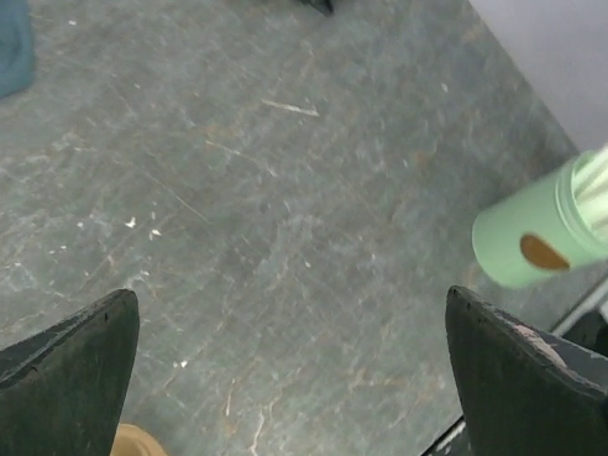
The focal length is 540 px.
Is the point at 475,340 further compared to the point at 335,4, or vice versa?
the point at 335,4

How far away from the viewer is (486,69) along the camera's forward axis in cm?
76.4

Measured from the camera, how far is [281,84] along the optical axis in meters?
0.630

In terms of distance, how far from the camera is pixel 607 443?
7.2cm

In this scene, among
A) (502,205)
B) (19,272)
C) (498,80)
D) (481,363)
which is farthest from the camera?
(498,80)

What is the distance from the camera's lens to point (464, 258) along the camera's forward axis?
639mm

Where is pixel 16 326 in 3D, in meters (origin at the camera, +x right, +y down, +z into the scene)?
(-0.246, 0.085, 0.451)

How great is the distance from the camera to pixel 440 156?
680mm

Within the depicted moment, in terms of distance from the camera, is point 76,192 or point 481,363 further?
point 76,192

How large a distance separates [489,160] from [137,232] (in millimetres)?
460

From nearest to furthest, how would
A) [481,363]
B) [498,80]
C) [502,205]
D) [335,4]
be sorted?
[481,363] → [502,205] → [335,4] → [498,80]

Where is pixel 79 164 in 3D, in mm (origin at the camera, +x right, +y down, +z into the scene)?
(-219, -61, 516)

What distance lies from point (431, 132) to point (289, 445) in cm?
41.6

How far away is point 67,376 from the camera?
0.101 m

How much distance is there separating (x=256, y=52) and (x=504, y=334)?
1.911 feet

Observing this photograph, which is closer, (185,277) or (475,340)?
(475,340)

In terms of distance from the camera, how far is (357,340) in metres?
0.557

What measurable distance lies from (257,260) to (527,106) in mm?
475

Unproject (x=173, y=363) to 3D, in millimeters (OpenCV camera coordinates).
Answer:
(-120, 124, 486)

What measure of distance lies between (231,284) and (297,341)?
0.087 meters

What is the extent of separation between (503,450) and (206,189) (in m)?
0.476

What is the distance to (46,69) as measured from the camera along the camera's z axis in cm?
53.6

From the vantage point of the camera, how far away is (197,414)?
1.571 ft
